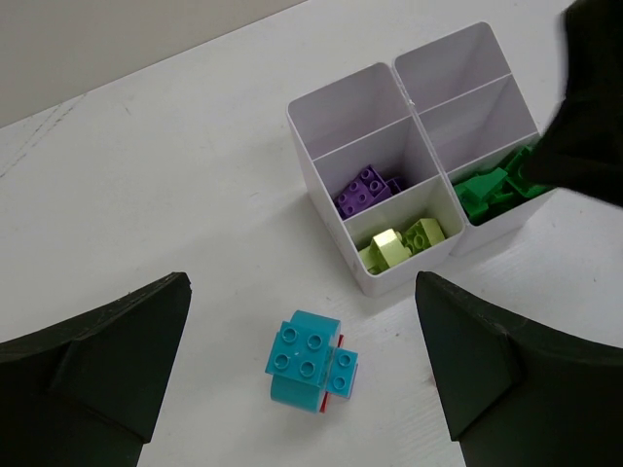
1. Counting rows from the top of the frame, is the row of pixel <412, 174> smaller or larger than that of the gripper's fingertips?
Smaller.
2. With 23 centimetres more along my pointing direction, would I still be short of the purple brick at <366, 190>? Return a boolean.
False
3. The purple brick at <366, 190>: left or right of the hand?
Right.
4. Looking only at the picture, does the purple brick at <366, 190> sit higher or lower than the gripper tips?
Higher.
